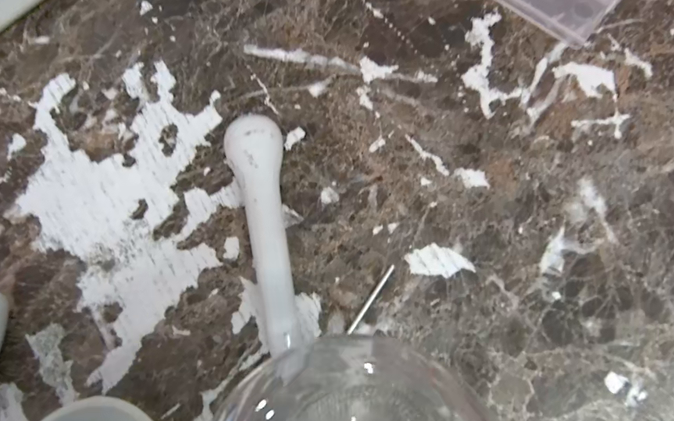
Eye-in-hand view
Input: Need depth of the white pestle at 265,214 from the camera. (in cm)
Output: 21.5 cm.
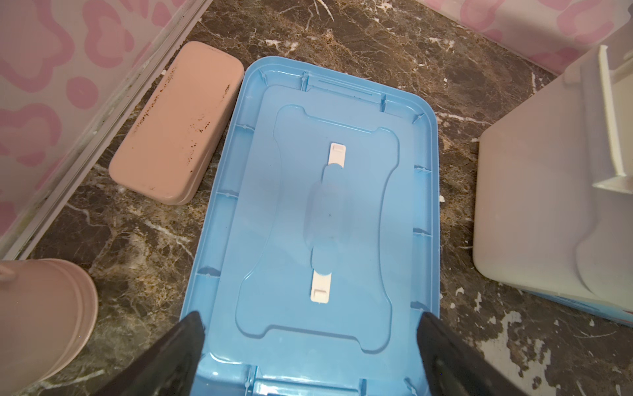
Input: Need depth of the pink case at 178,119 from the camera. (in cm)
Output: 21.8 cm.
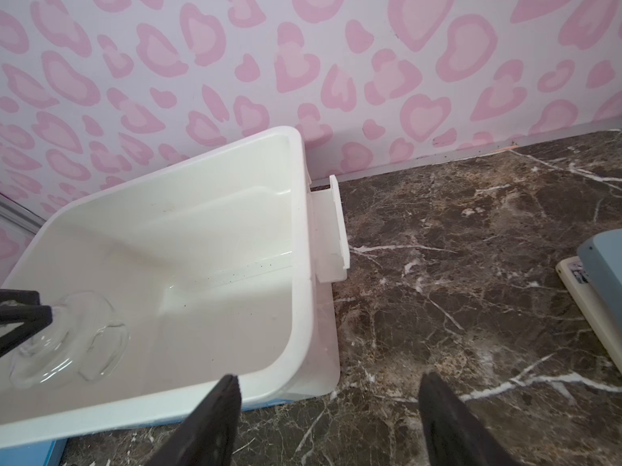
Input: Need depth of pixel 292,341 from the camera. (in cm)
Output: 15.0 cm.
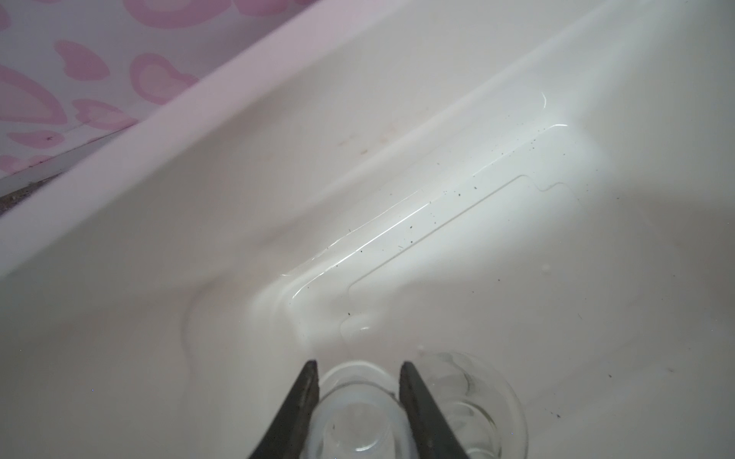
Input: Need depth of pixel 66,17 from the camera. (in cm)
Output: 18.4 cm.
